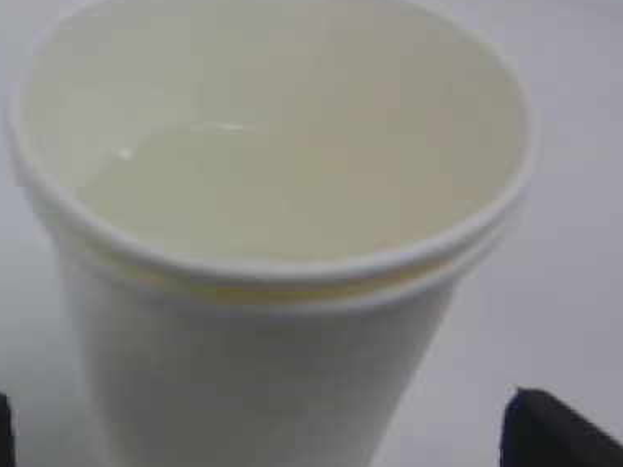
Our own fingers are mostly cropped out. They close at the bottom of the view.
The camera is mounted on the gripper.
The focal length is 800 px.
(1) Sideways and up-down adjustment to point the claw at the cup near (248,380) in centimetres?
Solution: Jog 0.1 centimetres left and 2.0 centimetres up.
